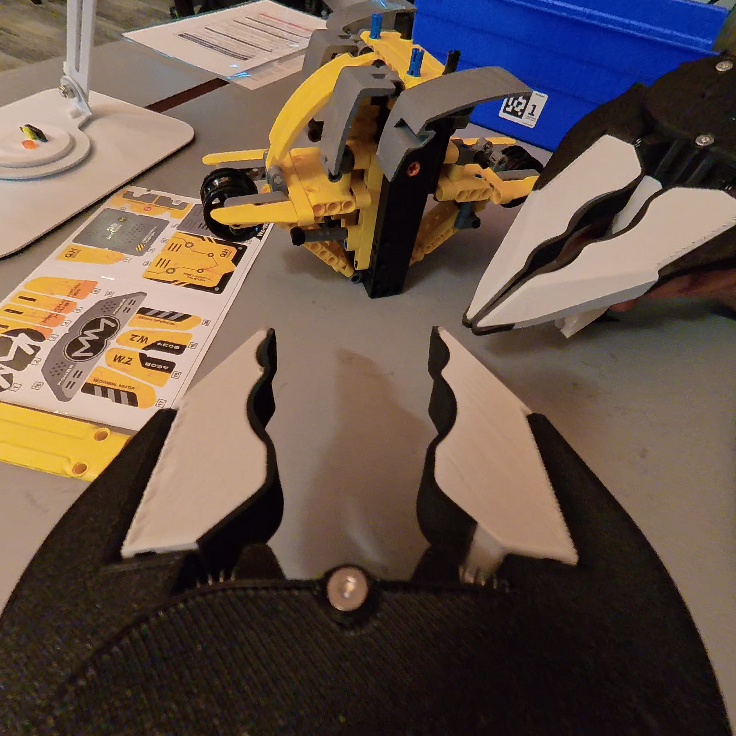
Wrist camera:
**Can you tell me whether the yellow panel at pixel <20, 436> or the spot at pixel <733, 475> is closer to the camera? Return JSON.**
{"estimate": "yellow panel at pixel <20, 436>"}

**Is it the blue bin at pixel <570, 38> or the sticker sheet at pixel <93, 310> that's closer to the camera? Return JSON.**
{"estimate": "sticker sheet"}

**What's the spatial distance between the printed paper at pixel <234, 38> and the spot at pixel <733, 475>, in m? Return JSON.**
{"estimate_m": 0.694}

